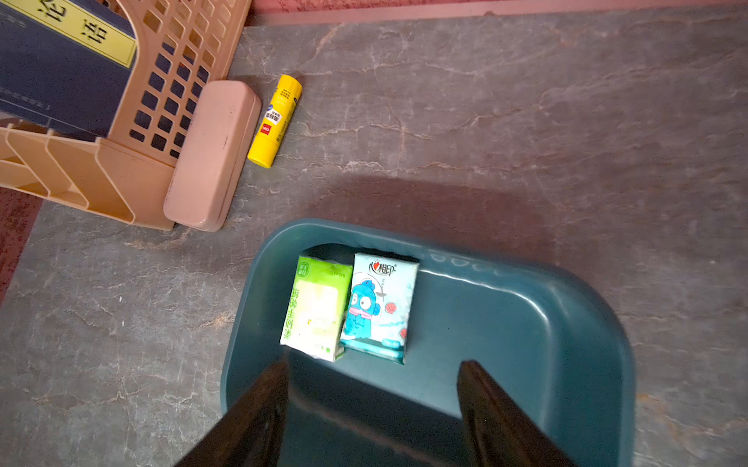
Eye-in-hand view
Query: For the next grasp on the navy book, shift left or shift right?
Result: Left
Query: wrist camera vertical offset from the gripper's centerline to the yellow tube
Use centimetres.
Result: Up: 5.9 centimeters
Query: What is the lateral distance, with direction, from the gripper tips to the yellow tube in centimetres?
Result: Left: 10.4 centimeters
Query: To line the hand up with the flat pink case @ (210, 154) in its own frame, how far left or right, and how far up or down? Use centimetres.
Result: Left: 17.8 centimeters / up: 2.7 centimeters
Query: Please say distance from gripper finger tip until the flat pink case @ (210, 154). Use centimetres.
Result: 29.2 centimeters
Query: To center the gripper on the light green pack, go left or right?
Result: Left
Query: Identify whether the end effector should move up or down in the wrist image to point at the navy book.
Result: Up
